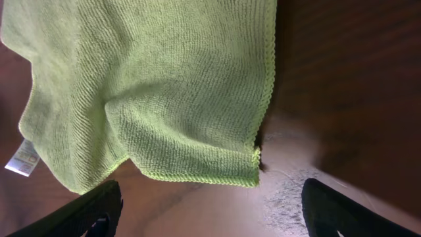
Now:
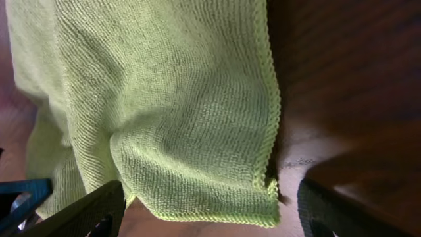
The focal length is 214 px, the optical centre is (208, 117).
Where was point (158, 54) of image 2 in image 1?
[170, 30]
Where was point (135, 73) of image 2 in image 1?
[143, 45]
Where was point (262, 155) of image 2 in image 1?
[254, 122]
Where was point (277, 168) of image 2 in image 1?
[262, 139]
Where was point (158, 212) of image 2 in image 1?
[149, 171]
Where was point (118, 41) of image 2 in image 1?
[134, 11]
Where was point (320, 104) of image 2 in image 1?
[304, 88]
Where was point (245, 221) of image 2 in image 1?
[229, 182]
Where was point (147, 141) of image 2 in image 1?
[149, 105]
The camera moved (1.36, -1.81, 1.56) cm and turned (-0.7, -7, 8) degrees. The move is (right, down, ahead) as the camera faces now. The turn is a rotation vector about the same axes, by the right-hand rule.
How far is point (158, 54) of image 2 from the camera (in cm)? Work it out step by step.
Match in image 1: (170, 30)
Lens distortion: small
Without the rotation = (170, 30) rotated by (0.7, 7, -8) degrees = (185, 33)
Parallax in x = 185 − 158 = 27 px
Pixels from centre = 185 − 208 = -23 px
Depth = (focal length × move right − pixels from centre × move ahead) / parallax = (214 × 1.36 − (-23) × 1.56) / 27 = (291.04 − (-35.88)) / 27 = 326.92 / 27 = 12.1 cm
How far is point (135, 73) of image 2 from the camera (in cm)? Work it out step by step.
Match in image 1: (143, 45)
Lens distortion: small
Without the rotation = (143, 45) rotated by (0.7, 7, -8) degrees = (161, 52)
Parallax in x = 161 − 135 = 26 px
Pixels from centre = 161 − 208 = -47 px
Depth = (focal length × move right − pixels from centre × move ahead) / parallax = (214 × 1.36 − (-47) × 1.56) / 26 = (291.04 − (-73.32)) / 26 = 364.36 / 26 = 14.0 cm
